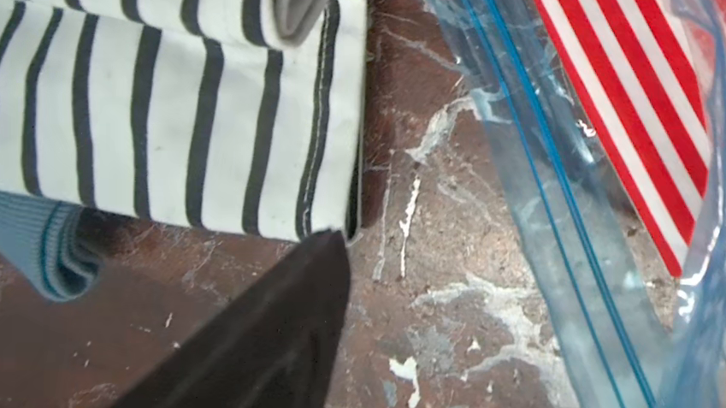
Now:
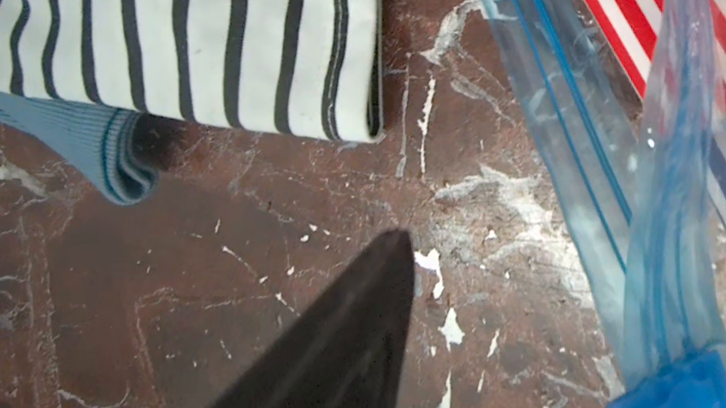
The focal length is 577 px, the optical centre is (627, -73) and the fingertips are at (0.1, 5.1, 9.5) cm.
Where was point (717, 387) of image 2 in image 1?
out of view
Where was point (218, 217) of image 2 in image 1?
[169, 311]
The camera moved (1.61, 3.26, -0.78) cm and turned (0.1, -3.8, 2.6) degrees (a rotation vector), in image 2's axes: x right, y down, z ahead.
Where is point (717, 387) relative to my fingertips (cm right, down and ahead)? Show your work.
Match in image 1: out of view, so can't triangulate
Depth by eye ≈ 13.8 cm
Right of the camera ≈ 2.1 cm
Down from the camera ≈ 10.3 cm
Offset = (right, down, depth) − fingertips = (2.1, 10.3, 13.8) − (0.1, 5.1, 9.5) = (2.0, 5.2, 4.3) cm
Would the fingertips close on that exact spot? no
